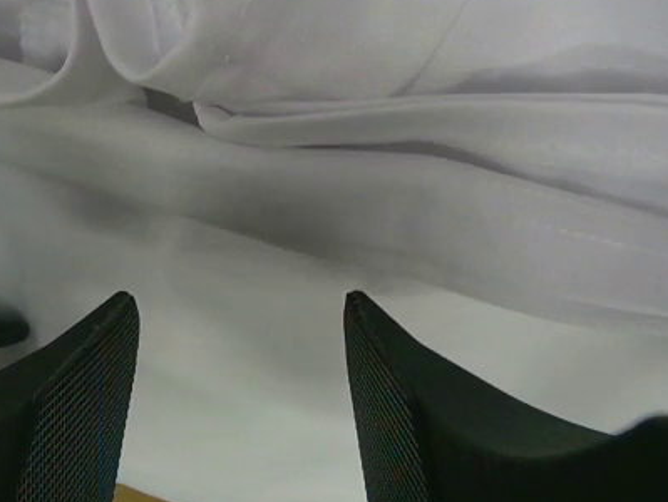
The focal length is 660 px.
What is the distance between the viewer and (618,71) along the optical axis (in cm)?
12.7

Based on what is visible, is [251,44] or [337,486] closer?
[251,44]

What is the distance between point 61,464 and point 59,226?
9.1cm

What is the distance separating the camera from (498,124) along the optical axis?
0.131 meters

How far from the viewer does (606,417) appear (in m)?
0.181

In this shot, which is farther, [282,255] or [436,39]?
[282,255]

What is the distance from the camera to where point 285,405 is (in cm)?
19.1

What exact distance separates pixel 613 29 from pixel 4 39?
0.124 m

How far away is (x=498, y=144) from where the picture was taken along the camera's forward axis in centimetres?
13.5

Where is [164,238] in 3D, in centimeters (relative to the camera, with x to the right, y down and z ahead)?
(-4.3, -0.3, 16.4)

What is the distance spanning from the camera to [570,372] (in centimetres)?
17.5

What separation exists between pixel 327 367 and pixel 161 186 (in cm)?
6.7

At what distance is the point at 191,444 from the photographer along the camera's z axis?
0.681ft

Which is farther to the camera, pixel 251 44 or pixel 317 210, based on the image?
pixel 317 210

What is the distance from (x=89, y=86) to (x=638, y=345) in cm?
13.9

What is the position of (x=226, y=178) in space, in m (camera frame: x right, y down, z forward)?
(-0.023, -0.016, 0.141)

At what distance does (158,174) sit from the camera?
144 millimetres

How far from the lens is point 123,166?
14.4 cm

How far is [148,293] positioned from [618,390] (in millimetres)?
124

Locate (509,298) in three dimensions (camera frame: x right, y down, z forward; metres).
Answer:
(0.038, 0.010, 0.148)

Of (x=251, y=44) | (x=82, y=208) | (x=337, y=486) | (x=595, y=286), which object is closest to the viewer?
(x=251, y=44)

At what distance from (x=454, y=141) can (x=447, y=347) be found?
6.1 cm

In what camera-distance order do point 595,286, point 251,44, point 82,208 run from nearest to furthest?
point 251,44 < point 595,286 < point 82,208
